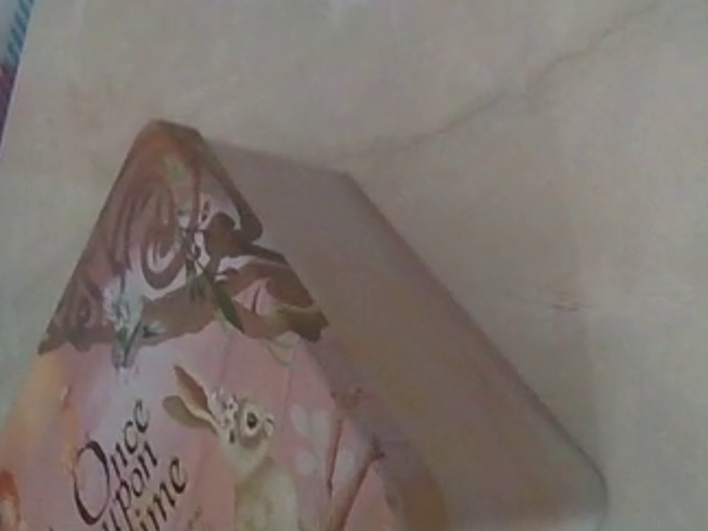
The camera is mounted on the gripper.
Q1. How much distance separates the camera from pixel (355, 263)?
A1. Pixel (355, 263) sits about 10.7 inches away.

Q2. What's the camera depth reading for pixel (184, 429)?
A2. That's 9.9 inches.

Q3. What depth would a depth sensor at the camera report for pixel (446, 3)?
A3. Estimated at 12.3 inches.

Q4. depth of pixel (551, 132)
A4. Somewhere near 10.7 inches.

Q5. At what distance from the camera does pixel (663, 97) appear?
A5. Depth: 9.6 inches.

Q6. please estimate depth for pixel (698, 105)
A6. Approximately 9.3 inches.

